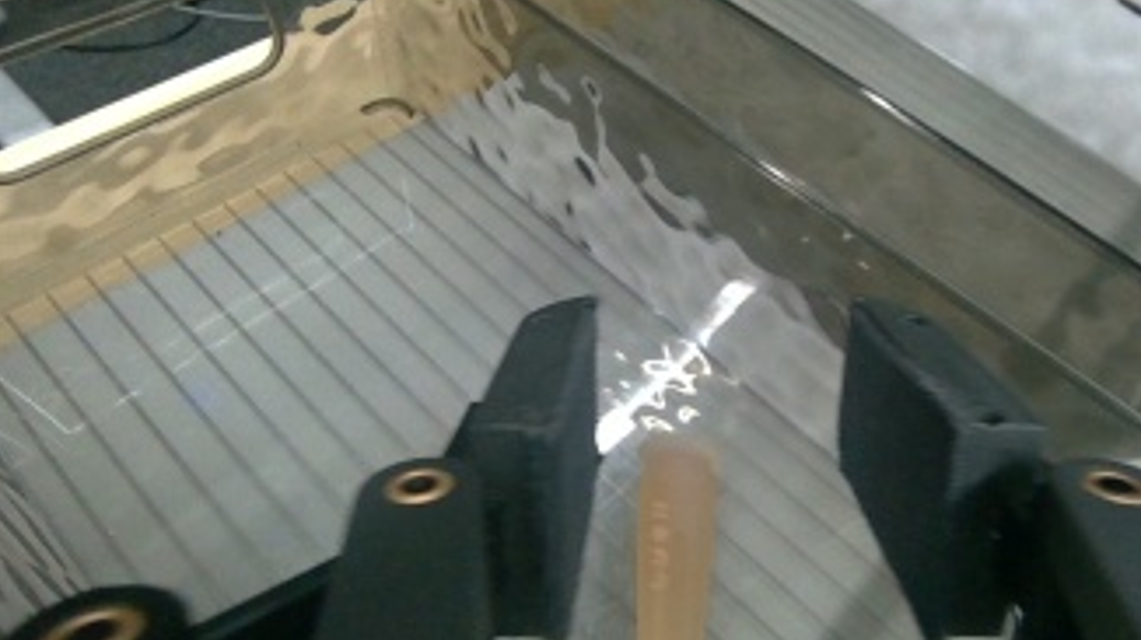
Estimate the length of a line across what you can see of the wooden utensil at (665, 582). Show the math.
Actual size ≈ 1.8 cm
Edges: (634, 581), (708, 584)
Size in pixels = √((708 - 634)² + (584 - 581)²) = 74 px
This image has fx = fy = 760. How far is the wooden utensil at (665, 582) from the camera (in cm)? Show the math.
Depth = focal length · actual size / size in pixels = 760 · 1.8 / 74 = 18.5 cm
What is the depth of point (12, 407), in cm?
19.2
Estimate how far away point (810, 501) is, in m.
0.197
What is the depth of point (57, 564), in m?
0.173
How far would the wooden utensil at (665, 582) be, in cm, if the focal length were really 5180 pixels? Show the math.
Depth = focal length · actual size / size in pixels = 5180 · 1.8 / 74 = 126.0 cm
